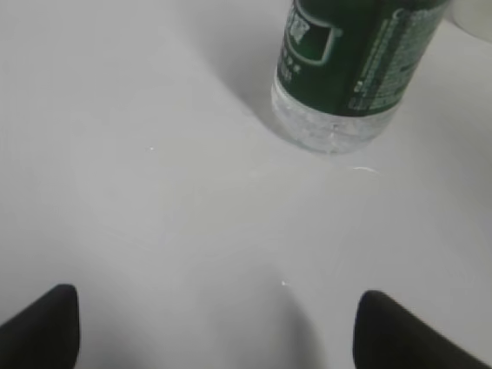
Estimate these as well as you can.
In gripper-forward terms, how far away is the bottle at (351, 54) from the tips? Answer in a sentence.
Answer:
Along where the gripper points, the separation between its tips and the bottle at (351, 54) is 48 millimetres.
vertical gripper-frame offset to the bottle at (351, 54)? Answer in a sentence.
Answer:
Seen from the wrist camera, the bottle at (351, 54) sits off the gripper axis vertically, at 67 millimetres up.
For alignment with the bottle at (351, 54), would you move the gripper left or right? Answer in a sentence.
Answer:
To reach the bottle at (351, 54), the hand has to go right.
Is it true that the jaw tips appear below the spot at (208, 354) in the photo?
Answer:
No.
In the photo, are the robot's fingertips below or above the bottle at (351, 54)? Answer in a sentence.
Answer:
In the photo, the robot's fingertips are below the bottle at (351, 54).
